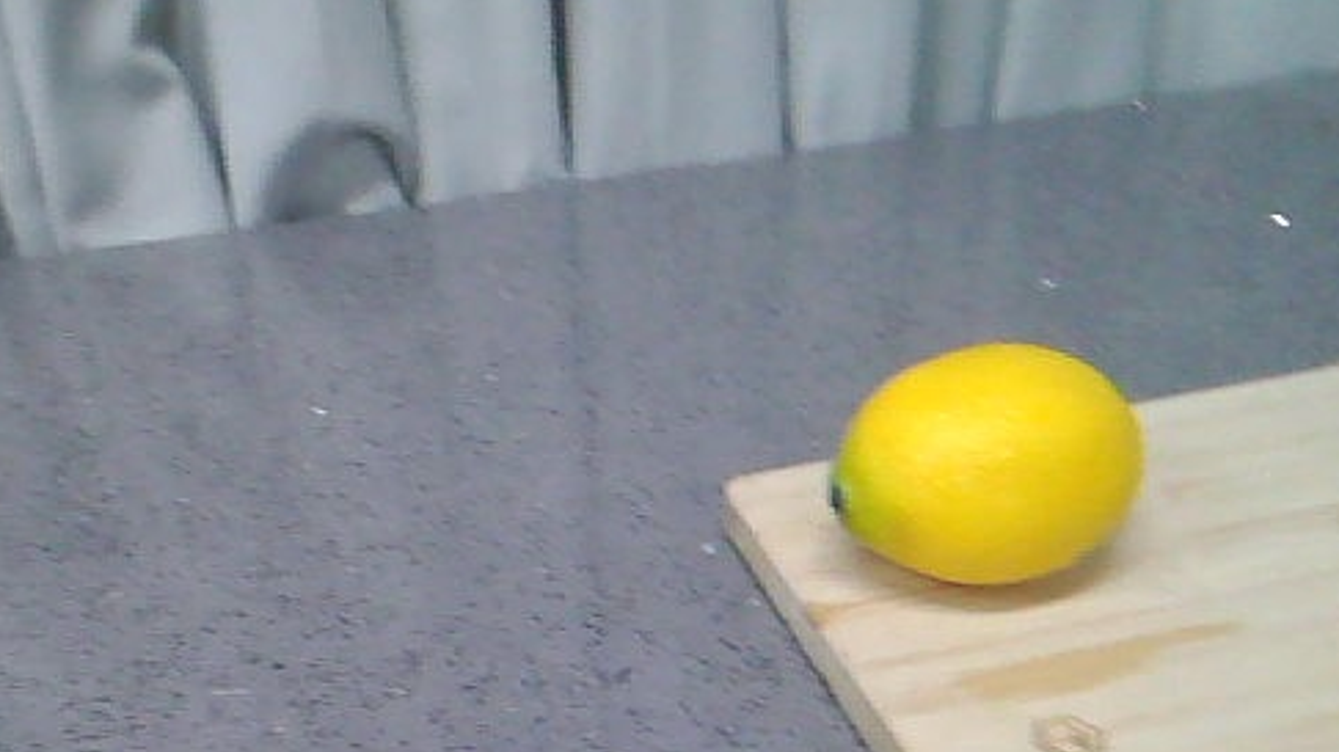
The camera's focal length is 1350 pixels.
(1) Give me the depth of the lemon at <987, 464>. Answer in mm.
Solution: ~357 mm
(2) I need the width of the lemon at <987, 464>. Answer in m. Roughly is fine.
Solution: ~0.08 m
